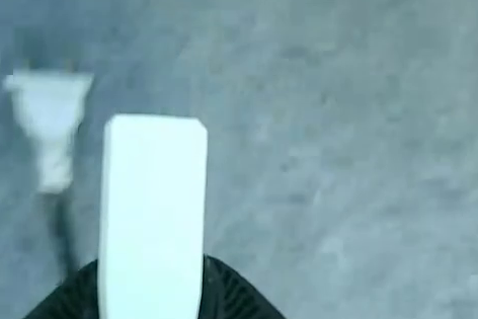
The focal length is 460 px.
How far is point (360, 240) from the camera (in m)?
0.165
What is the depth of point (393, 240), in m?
0.165
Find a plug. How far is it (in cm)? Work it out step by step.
Pixel: (48, 97)
Opposite edges: (40, 191), (49, 71)
Span in pixels = sqrt((49 - 40)**2 + (191 - 71)**2) = 120 px
Actual span ~ 4.1 cm
Distance from the camera = focal length * actual span / span in pixels = 460 * 4.1 / 120 = 15.7 cm
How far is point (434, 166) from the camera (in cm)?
15.9
